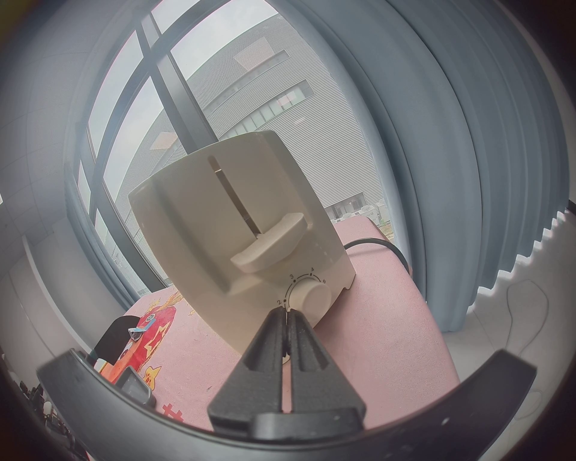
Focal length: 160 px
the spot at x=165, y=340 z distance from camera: 20 cm
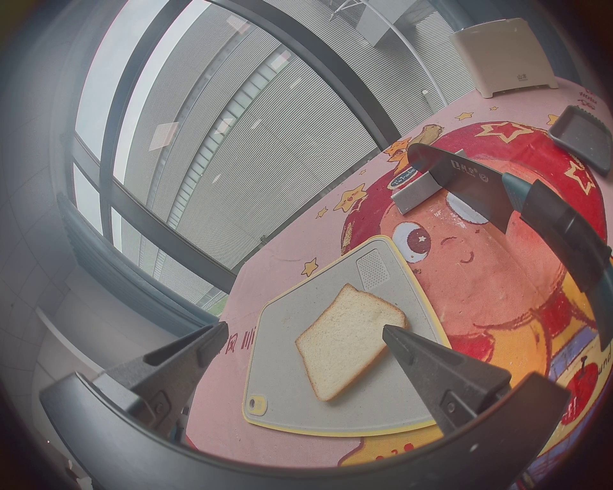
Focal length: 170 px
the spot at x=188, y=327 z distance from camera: 147 cm
